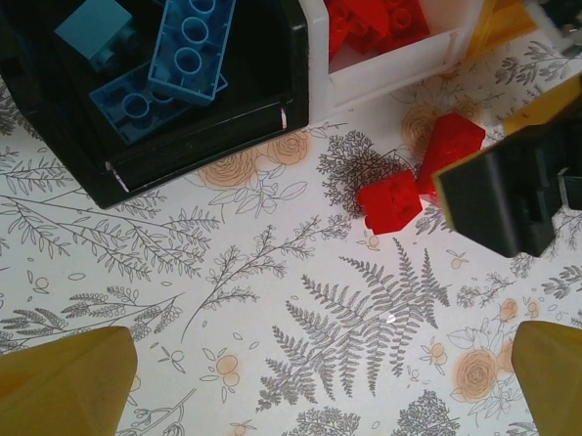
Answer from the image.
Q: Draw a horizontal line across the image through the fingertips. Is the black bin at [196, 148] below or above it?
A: above
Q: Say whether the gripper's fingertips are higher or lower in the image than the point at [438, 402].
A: higher
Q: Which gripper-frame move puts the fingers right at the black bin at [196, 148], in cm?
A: left by 6.3 centimetres, up by 1.2 centimetres, forward by 11.7 centimetres
